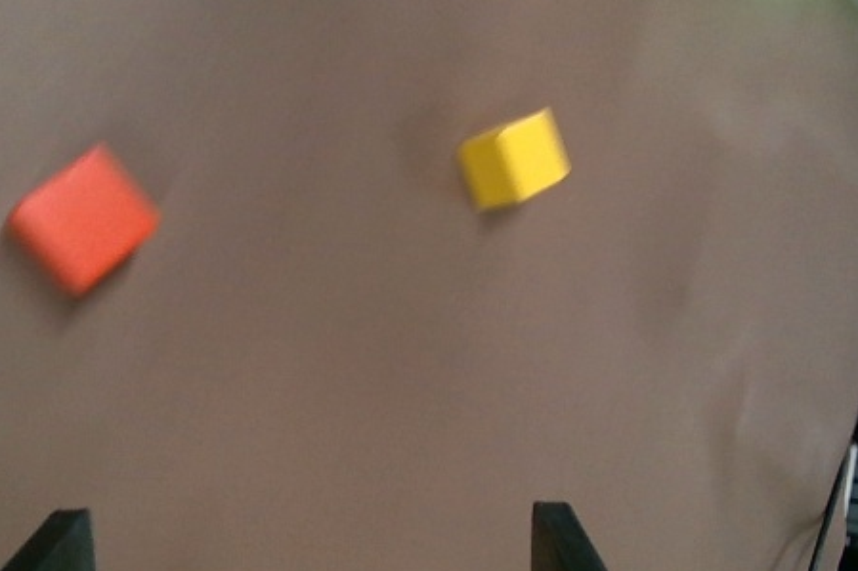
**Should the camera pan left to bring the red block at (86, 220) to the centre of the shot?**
yes

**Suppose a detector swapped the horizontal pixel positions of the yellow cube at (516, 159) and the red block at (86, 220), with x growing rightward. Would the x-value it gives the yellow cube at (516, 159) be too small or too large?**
too small

